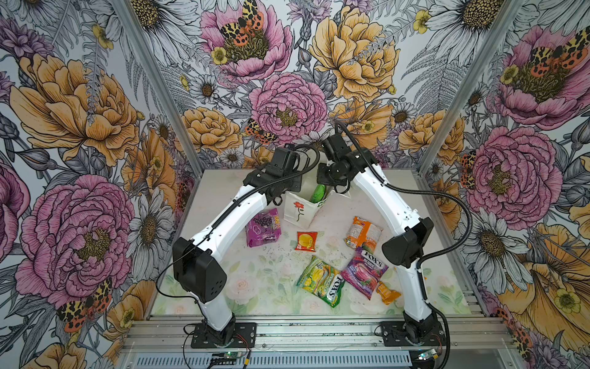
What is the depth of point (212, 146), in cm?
114.9
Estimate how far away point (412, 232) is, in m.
0.53
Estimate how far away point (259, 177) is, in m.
0.57
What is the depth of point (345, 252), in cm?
94.4
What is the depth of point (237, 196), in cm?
53.4
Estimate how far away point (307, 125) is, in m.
1.06
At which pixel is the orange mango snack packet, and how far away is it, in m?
(362, 233), 0.953 m
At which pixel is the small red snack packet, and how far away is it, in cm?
(306, 241), 94.6 cm
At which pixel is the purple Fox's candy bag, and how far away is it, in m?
(363, 272), 0.859 m
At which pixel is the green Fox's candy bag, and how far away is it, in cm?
(318, 277), 84.6 cm
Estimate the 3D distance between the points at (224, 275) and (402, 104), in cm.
95.5
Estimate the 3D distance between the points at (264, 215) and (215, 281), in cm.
51.3
